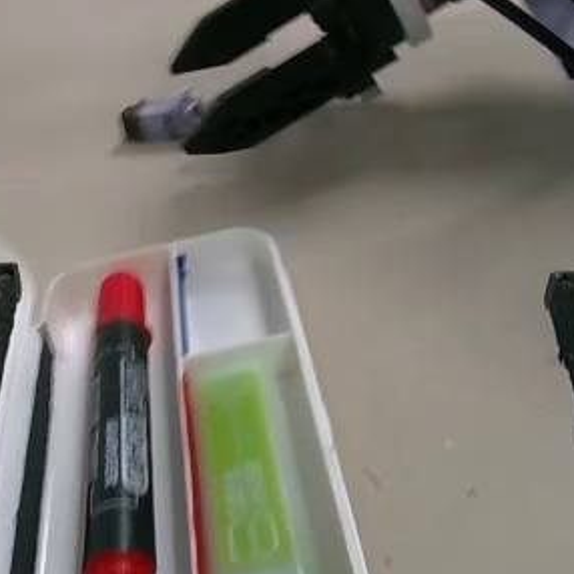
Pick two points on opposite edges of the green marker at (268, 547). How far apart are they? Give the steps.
Real span ~ 2.6 cm
Endpoints: (207, 555), (309, 542)
Apparent span = sqrt((309 - 207)**2 + (555 - 542)**2) = 103 px
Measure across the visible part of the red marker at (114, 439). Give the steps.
Real span ~ 1.7 cm
Endpoints: (91, 439), (149, 439)
Apparent span = 149 - 91 = 58 px
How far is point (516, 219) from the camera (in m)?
0.293
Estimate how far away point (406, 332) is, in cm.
26.1
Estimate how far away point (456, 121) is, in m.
0.353
